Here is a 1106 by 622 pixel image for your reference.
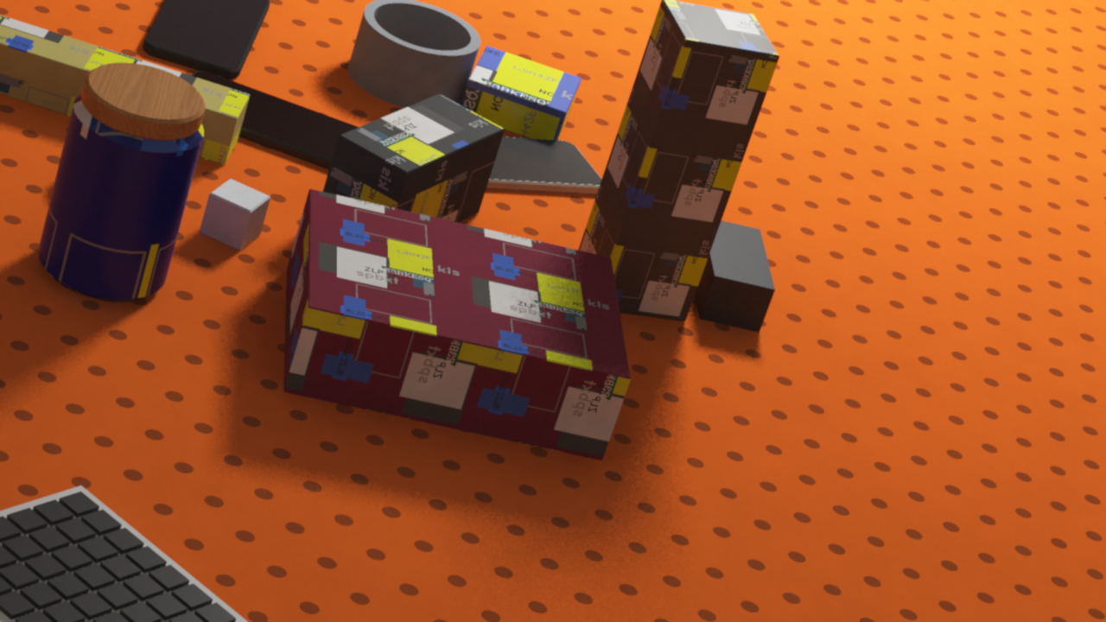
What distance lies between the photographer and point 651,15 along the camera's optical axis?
2659mm

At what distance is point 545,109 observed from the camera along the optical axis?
236.6 cm

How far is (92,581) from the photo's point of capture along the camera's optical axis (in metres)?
1.69

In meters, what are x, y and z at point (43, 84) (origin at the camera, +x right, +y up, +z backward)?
(-0.353, 0.157, -2.185)

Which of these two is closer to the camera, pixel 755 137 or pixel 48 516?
pixel 48 516

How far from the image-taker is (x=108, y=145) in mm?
1932

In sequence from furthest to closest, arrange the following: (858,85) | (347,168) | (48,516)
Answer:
1. (858,85)
2. (347,168)
3. (48,516)

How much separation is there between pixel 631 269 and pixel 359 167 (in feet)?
0.65

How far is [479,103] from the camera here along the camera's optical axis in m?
2.37

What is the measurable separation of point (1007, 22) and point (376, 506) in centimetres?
120.8

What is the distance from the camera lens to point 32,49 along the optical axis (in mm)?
2181

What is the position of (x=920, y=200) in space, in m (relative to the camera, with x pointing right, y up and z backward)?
(0.290, 0.087, -2.488)

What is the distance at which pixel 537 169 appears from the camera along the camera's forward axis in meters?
2.32

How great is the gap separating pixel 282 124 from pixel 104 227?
324 mm

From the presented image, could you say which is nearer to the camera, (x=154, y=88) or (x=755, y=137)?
(x=154, y=88)

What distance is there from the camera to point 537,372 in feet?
6.43

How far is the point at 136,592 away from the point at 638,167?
568 millimetres
